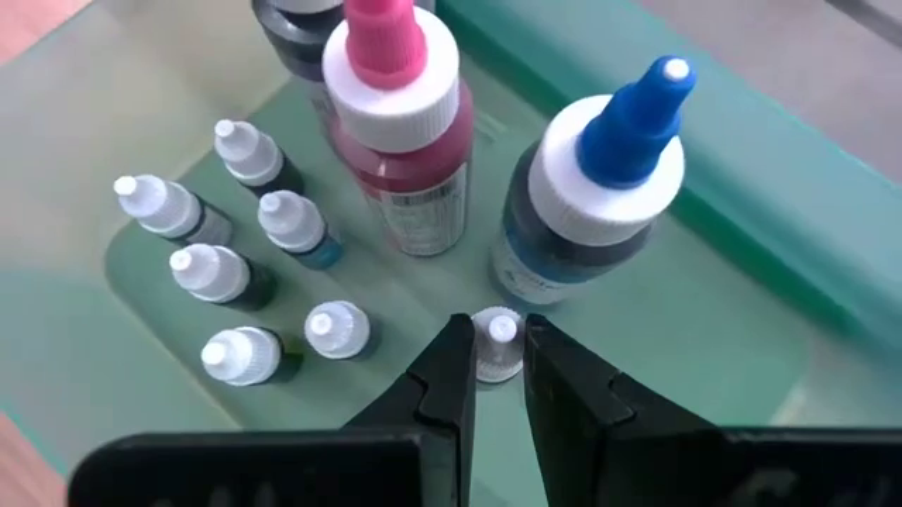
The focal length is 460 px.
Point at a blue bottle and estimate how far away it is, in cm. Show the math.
Location: (289, 217)
Edge pixels: (277, 245), (321, 214)
Size in pixels = sqrt((321 - 277)^2 + (245 - 214)^2) = 54 px
Physical size ≈ 1.7 cm
Depth = focal length * physical size / size in pixels = 460 * 1.7 / 54 = 14.5 cm
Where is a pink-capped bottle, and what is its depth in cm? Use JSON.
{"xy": [402, 128], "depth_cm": 9.2}
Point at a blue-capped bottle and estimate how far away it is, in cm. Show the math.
Location: (596, 180)
Edge pixels: (544, 136), (650, 226)
Size in pixels = sqrt((650 - 544)^2 + (226 - 136)^2) = 139 px
Physical size ≈ 2.7 cm
Depth = focal length * physical size / size in pixels = 460 * 2.7 / 139 = 8.9 cm
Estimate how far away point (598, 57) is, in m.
0.158
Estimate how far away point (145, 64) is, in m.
0.202
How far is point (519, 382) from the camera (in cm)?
17.4
